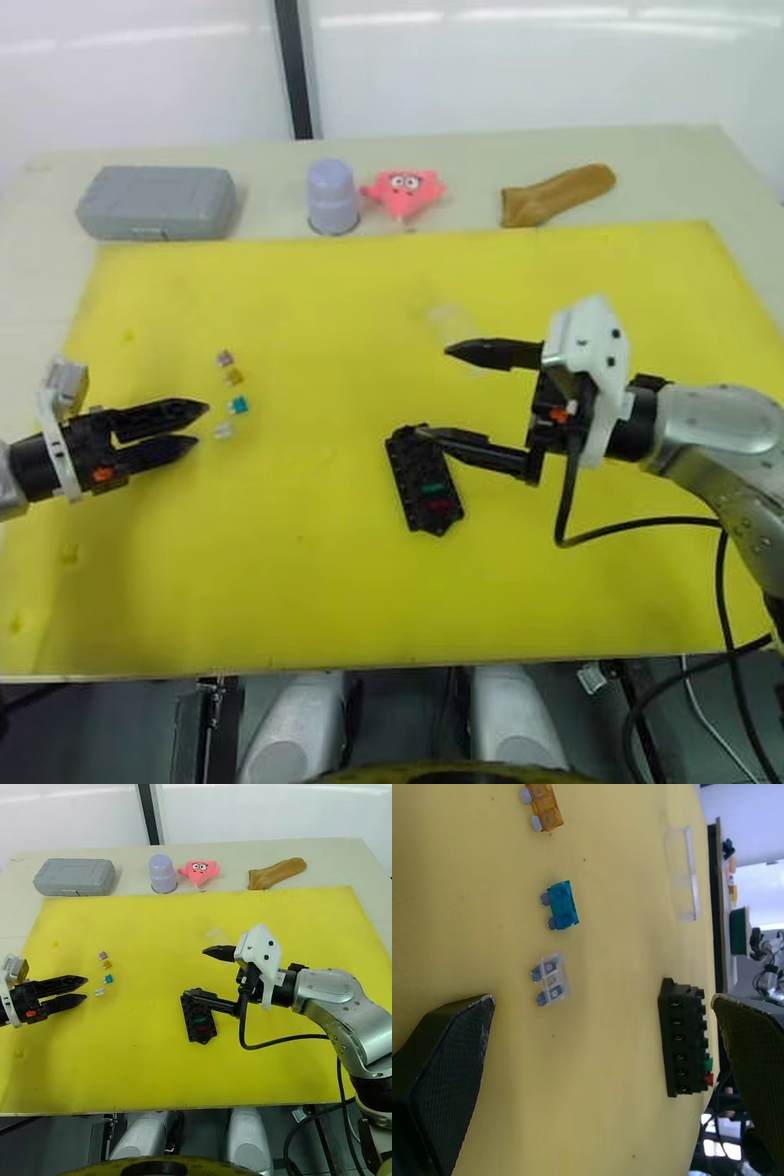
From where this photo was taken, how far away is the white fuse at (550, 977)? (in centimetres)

Around 12.2 cm

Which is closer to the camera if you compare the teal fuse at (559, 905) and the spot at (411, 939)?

The spot at (411, 939)

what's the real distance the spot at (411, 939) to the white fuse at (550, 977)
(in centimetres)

Around 5.7 cm

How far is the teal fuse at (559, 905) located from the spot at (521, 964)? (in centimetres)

Around 3.5 cm

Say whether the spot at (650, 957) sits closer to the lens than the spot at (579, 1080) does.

No

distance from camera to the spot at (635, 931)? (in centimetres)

Around 22.1 cm

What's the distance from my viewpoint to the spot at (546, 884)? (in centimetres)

Around 12.4 cm

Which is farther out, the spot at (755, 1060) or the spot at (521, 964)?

The spot at (521, 964)

